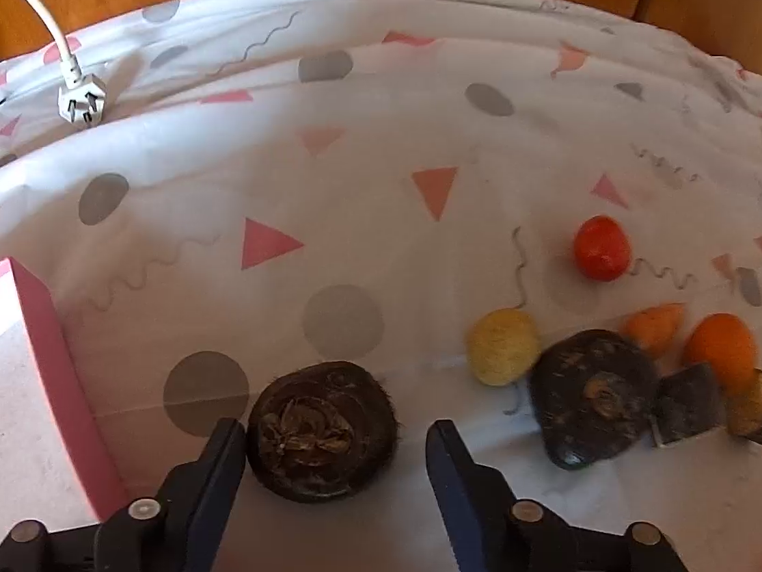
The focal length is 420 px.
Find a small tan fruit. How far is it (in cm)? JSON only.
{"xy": [502, 342], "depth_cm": 12.8}
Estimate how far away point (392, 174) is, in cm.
18.6
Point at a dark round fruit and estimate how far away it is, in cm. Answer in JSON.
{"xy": [320, 428], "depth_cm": 11.2}
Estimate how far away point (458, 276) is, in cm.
16.2
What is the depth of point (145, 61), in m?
0.245
